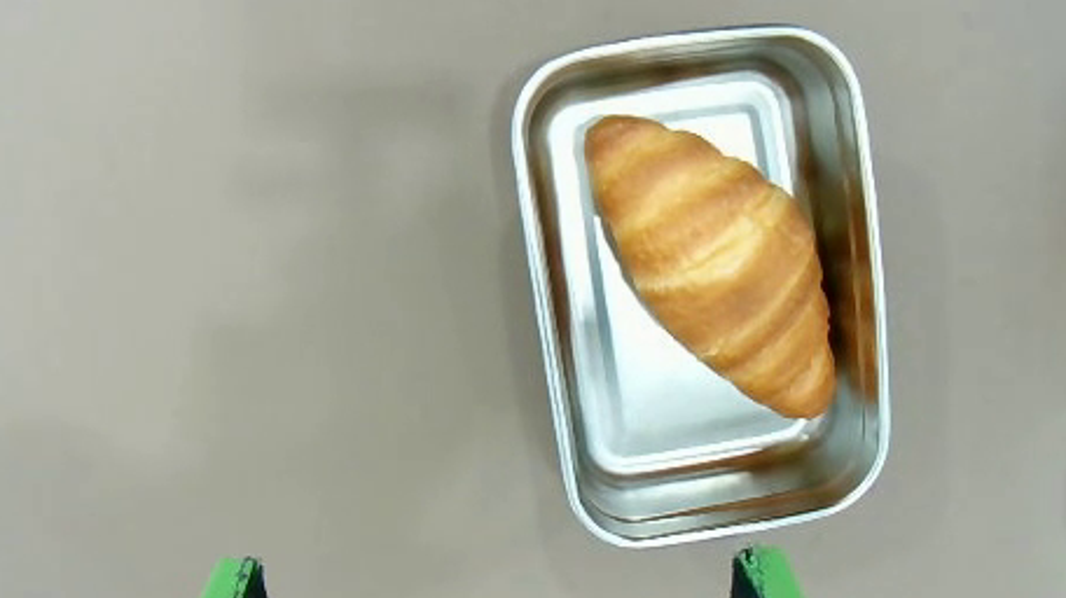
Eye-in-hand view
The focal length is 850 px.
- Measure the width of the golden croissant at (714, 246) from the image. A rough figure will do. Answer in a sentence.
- Side to side, the width of the golden croissant at (714, 246) is about 7 centimetres.
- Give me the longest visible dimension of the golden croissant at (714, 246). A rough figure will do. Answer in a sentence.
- At full length, the golden croissant at (714, 246) measures close to 13 centimetres.
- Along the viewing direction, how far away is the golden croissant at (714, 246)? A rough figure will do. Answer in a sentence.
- The z-distance from the camera to the golden croissant at (714, 246) is 29 centimetres.
